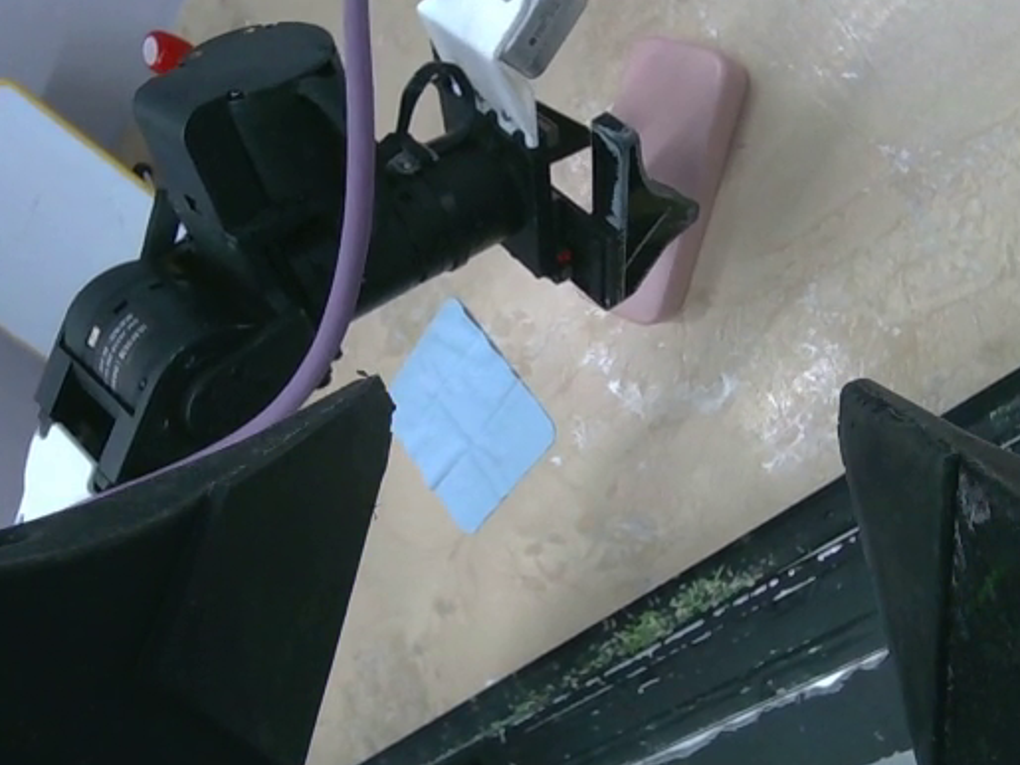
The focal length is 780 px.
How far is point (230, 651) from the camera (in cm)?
9.1
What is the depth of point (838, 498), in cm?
44.1
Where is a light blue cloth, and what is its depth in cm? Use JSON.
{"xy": [472, 425], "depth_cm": 59.1}
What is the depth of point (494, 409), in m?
0.577
